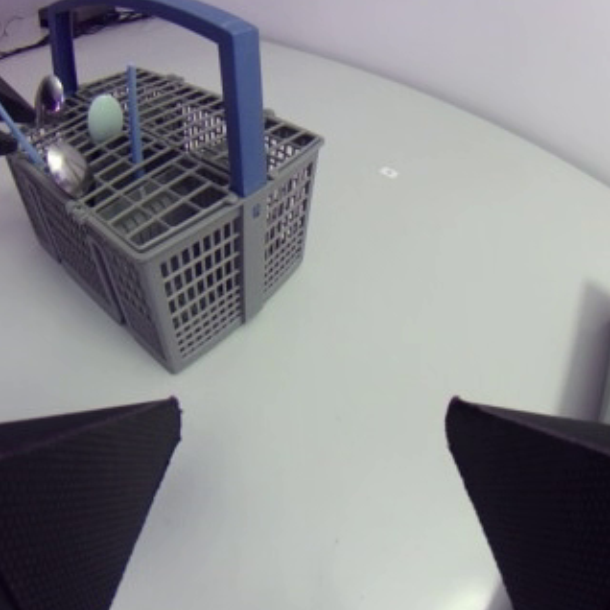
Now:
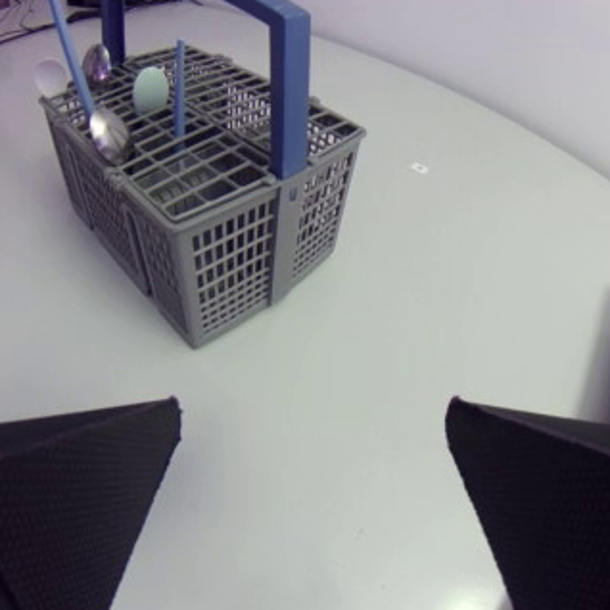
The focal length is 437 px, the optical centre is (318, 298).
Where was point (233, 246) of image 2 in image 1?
[201, 268]
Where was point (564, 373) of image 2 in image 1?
[546, 368]
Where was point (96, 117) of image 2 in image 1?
[53, 151]
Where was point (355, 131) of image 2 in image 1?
[313, 140]
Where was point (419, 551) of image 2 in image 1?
[407, 559]
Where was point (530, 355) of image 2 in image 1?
[509, 355]
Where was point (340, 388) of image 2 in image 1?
[318, 401]
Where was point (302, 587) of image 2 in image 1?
[292, 602]
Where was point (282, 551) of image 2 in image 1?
[270, 567]
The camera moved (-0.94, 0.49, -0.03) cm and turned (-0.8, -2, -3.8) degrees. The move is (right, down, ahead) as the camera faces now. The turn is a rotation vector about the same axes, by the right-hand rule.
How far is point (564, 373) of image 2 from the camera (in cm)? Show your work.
In image 1: (546, 368)
Lens distortion: too large to triangulate
Depth ≈ 31.5 cm
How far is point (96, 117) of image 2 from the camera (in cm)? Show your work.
In image 1: (53, 151)
Lens distortion: too large to triangulate
Depth ≈ 20.6 cm
